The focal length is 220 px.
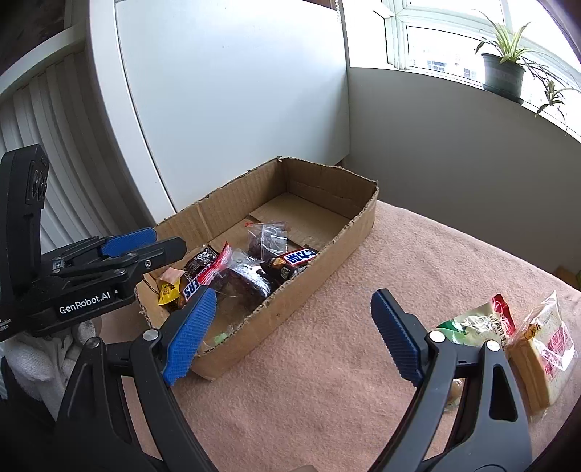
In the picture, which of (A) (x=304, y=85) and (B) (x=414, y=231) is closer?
(B) (x=414, y=231)

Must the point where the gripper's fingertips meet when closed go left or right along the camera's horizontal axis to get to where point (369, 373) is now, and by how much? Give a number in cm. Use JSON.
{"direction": "right", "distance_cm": 6.2}

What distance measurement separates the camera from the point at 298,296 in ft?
0.593

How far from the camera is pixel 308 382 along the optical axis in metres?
0.146

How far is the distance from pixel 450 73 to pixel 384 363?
1451 mm

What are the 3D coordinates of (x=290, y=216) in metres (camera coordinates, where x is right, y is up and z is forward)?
(-0.002, 0.017, 0.301)

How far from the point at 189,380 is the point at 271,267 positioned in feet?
0.428

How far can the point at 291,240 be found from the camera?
0.264 metres

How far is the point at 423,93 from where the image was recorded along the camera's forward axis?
46.0 cm

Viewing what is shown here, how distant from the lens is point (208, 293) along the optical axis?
10.4 centimetres

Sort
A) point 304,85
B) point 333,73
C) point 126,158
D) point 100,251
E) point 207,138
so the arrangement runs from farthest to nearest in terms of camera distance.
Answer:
point 333,73 > point 304,85 > point 207,138 > point 126,158 > point 100,251

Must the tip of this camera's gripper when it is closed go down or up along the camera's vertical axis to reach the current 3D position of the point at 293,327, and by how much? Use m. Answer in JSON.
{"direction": "down", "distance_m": 0.051}

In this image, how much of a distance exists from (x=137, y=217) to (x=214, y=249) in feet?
0.836

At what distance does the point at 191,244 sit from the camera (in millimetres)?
265

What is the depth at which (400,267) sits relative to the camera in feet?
0.720

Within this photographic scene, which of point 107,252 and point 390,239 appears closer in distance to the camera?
point 107,252

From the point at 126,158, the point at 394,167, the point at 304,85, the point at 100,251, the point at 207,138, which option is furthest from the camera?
the point at 394,167

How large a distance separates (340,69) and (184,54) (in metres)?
0.483

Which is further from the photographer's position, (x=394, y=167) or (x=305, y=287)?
(x=394, y=167)

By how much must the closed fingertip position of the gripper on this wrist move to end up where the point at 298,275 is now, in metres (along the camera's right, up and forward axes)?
(0.004, 0.004, 0.027)

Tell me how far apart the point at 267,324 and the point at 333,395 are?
79 mm

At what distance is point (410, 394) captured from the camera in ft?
0.403

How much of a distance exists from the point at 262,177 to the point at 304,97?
0.958 ft

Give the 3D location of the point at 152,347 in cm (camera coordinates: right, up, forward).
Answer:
(-5.0, -4.3, 6.1)

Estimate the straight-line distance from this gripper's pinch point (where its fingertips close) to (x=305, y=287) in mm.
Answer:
53

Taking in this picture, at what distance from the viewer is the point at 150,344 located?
2.45 inches

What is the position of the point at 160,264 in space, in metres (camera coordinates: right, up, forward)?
(-0.093, -0.025, 0.139)
